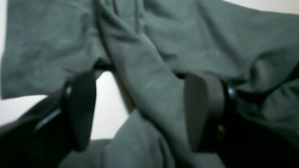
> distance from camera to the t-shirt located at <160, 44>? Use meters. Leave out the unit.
0.23
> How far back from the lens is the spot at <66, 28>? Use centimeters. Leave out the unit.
20
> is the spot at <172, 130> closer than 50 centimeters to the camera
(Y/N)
Y
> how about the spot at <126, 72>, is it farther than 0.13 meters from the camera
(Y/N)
Y
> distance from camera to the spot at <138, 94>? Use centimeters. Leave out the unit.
19
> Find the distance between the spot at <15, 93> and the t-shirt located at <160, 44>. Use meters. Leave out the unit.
0.16
